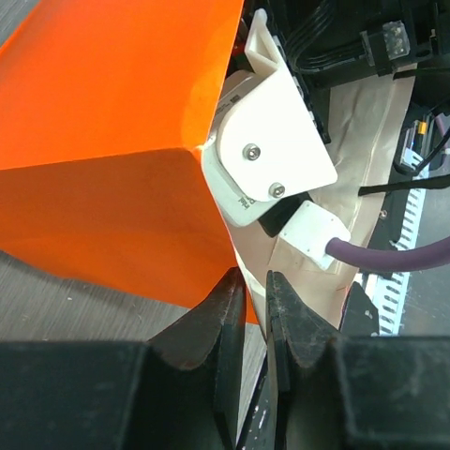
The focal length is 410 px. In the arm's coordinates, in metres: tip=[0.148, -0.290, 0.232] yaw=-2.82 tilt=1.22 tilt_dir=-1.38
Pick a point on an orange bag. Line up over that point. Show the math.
Orange bag: at (52, 166)
Spot straight below the gripper: (168, 326)
Gap right in the picture ≈ -0.073 m
Gap up in the picture ≈ 0.032 m
Picture right, in the arm's axes = (cos(yaw), sin(yaw)) = (cos(-2.82), sin(-2.82)) = (-0.949, -0.316)
Picture up, in the arm's axes = (-sin(yaw), cos(yaw)) = (0.316, -0.949)
Move = gap right · picture right + gap up · picture up = -0.073 · (-0.949, -0.316) + 0.032 · (0.316, -0.949) = (0.079, -0.007) m
New position = tip + move = (0.148, -0.290) + (0.079, -0.007) = (0.227, -0.297) m
Distance to move = √(0.079² + (-0.007)²) = 0.079 m
Lined up before moving (within 0.02 m)? 0.079 ≥ 0.02, so no
